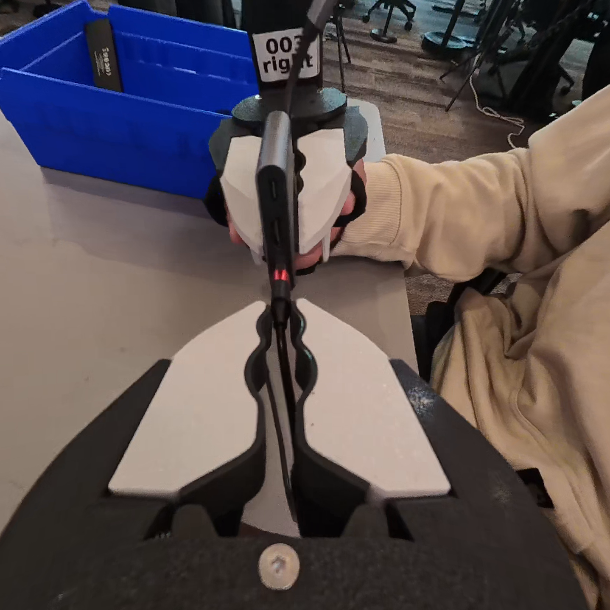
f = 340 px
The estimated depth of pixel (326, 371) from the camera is 4 in.
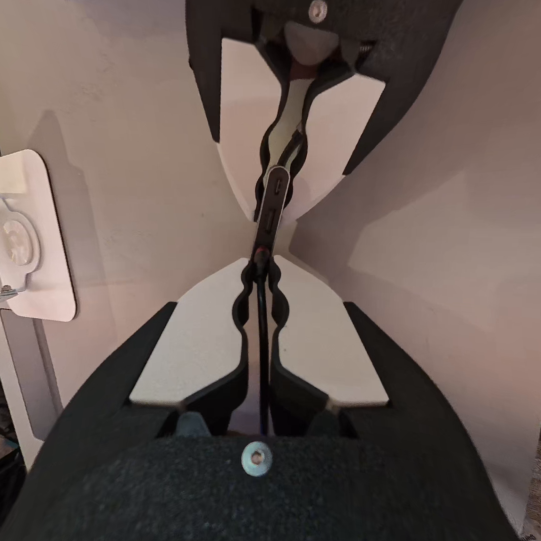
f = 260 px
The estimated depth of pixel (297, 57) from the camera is 5 in.
